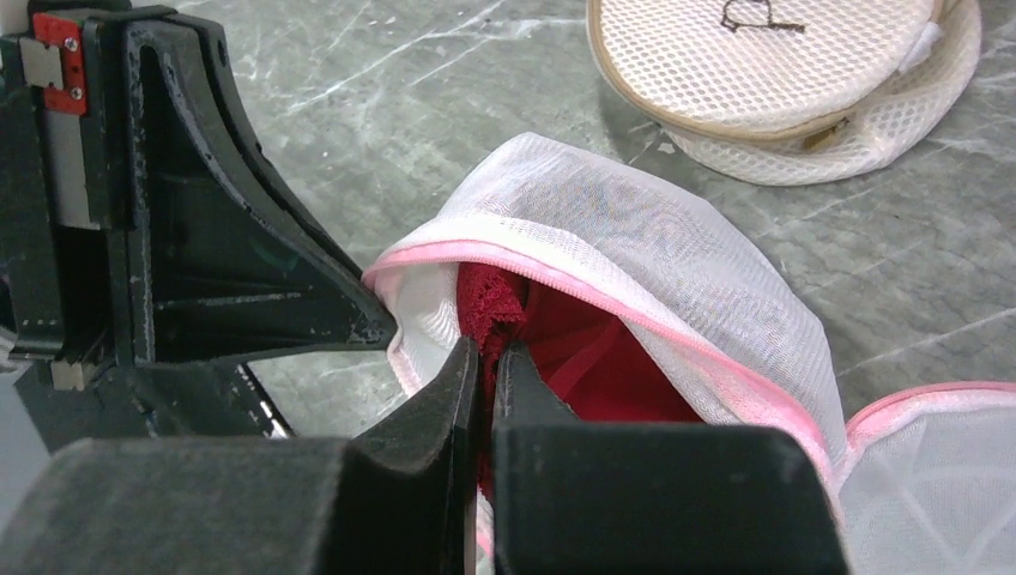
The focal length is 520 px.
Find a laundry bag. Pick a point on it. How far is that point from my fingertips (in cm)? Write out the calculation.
Where the fingertips would meet: pixel (497, 350), depth ≈ 14.9 cm
Laundry bag: pixel (794, 89), depth ≈ 23.4 cm
Ahead = object depth - fingertip depth = 23.4 - 14.9 = 8.5 cm
Right of the fingertips ≈ 13.2 cm
Down from the fingertips ≈ -10.8 cm
Distance = √(ahead² + right² + down²) = √(8.5² + 13.2² + (-10.8)²) = 19.1 cm
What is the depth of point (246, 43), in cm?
37.0
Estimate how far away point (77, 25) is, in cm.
10.9
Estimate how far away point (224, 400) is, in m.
0.30
